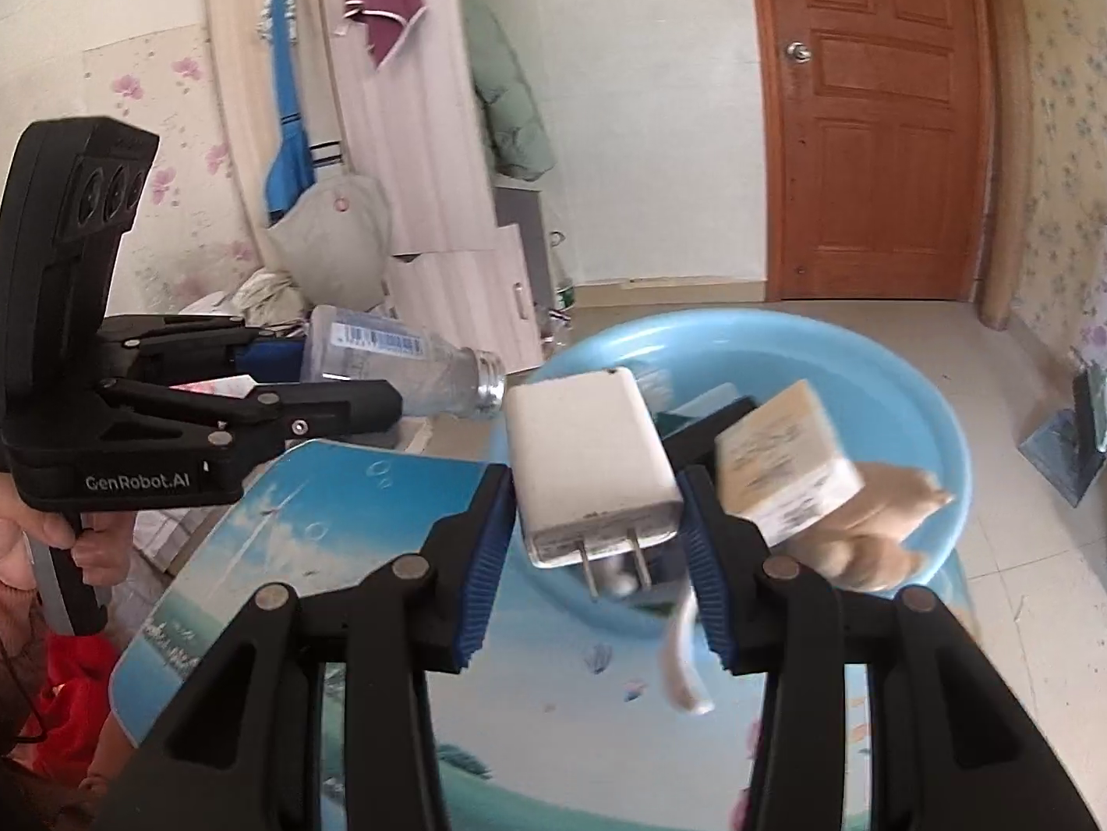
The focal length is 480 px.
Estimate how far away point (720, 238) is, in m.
1.57
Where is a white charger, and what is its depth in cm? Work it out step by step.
Position in the image: (595, 481)
Edges: (517, 496), (672, 471)
Size in pixels = sqrt((672 - 517)^2 + (496 - 471)^2) = 157 px
Real size ≈ 3.6 cm
Distance = focal length * real size / size in pixels = 480 * 3.6 / 157 = 11.0 cm
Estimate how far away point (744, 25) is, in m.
1.17
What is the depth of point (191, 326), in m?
0.13
